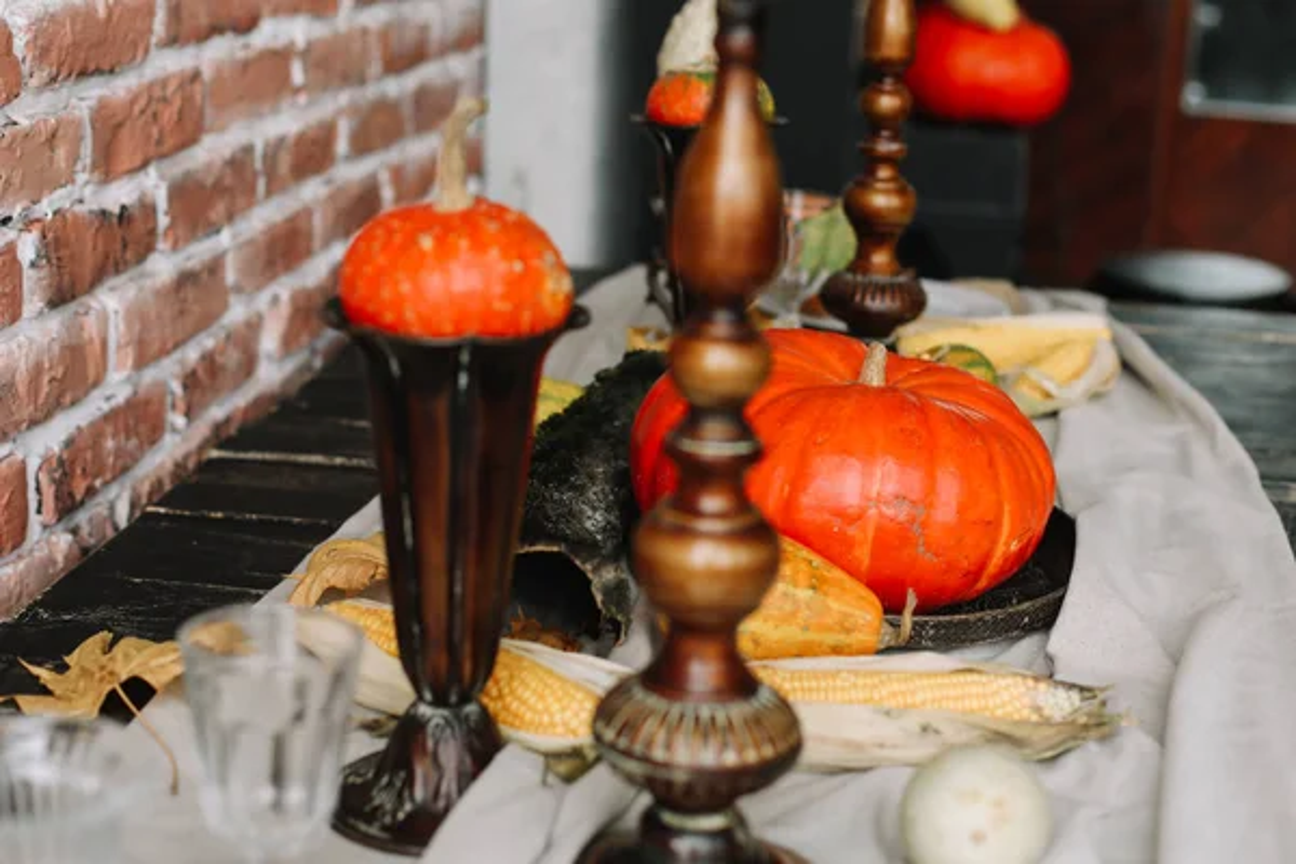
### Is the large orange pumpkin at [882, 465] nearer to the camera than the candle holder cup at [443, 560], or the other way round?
the candle holder cup

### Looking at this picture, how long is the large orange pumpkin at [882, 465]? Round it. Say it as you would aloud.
twenty-two centimetres

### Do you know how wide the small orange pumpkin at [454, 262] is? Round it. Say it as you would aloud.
ten centimetres

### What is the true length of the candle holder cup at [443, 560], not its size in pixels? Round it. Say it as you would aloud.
twenty-three centimetres

